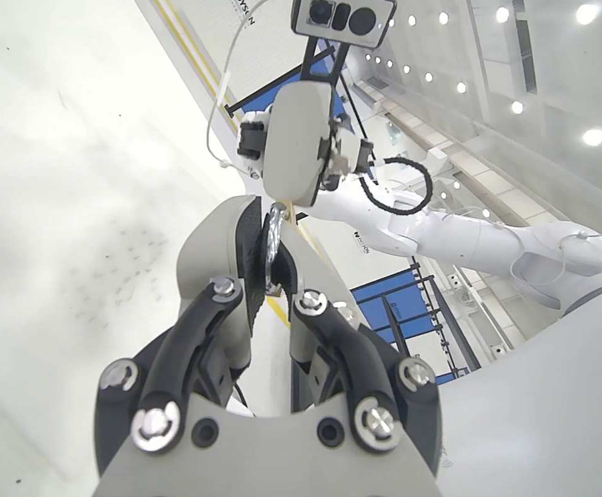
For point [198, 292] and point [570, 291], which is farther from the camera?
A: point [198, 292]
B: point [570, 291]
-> B
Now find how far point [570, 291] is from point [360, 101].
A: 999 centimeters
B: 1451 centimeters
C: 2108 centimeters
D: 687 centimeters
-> D
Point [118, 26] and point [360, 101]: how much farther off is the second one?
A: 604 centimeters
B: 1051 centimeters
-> A
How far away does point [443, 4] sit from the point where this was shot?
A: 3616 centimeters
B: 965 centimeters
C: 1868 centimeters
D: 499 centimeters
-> D
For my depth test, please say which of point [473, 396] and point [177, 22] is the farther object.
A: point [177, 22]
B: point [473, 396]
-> A
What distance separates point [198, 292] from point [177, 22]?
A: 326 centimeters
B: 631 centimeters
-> A
